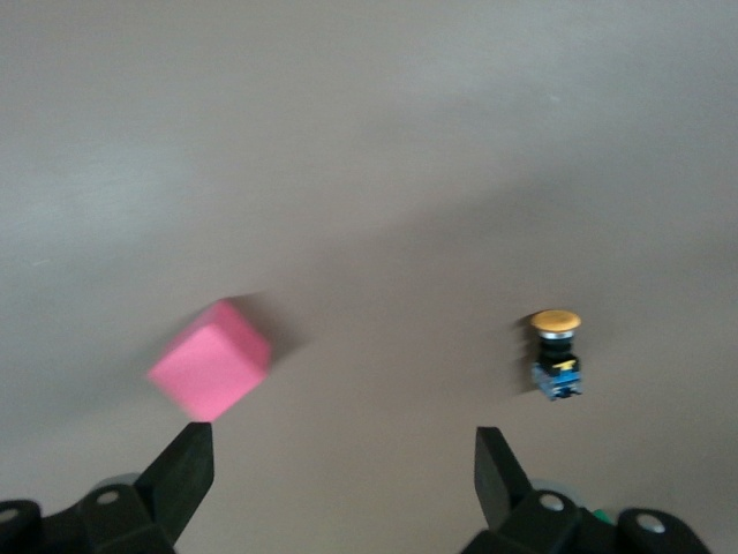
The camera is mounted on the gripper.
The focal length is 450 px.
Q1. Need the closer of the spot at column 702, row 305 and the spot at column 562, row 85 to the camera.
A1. spot at column 562, row 85

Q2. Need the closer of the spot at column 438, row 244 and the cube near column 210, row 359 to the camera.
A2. cube near column 210, row 359

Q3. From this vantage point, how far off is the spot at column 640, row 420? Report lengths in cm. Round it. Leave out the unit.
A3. 47

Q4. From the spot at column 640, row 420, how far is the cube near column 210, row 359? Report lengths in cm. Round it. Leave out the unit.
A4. 44

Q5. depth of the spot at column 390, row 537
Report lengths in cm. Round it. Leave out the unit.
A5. 47

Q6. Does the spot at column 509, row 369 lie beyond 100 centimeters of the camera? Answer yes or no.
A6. No.

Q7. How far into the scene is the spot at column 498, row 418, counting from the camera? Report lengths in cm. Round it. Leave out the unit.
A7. 45

